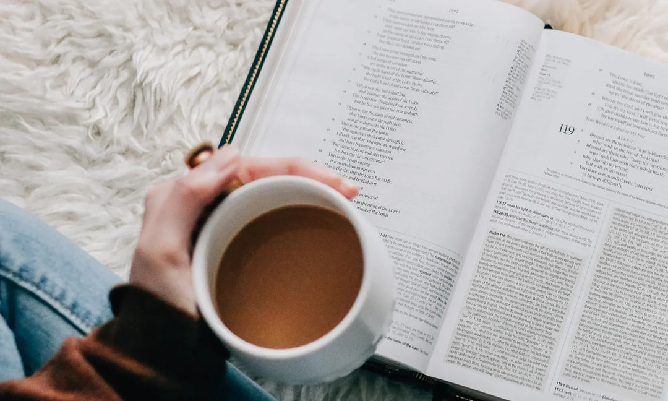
**need width of the white ceramic mug @ (336, 340)
(in cm) Just the number.**
9

**What's the camera depth reading for the white ceramic mug @ (336, 340), in cm? Just the number.**
36

